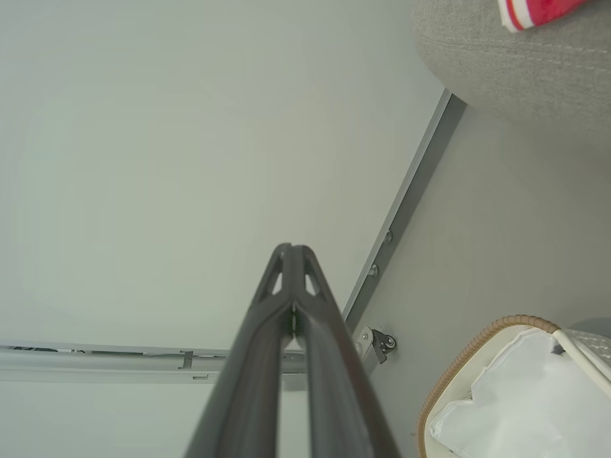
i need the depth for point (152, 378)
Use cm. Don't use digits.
Seventy-two centimetres
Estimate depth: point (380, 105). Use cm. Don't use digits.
Sixty-two centimetres
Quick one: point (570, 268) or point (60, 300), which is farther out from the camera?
Point (60, 300)
